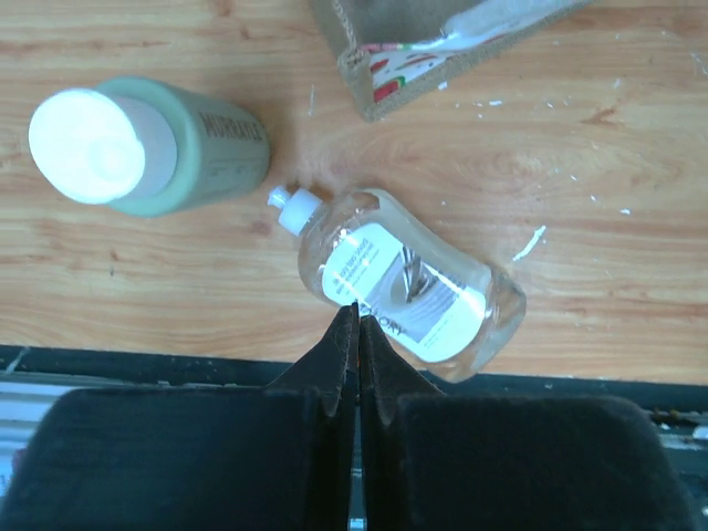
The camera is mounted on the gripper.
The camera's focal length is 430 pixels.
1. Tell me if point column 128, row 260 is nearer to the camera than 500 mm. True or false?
True
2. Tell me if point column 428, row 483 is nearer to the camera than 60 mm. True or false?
True
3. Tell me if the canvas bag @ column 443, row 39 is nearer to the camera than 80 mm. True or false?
False
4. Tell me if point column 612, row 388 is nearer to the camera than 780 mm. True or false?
True
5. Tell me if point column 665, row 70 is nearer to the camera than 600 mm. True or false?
True
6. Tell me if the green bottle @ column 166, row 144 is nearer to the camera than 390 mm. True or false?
True
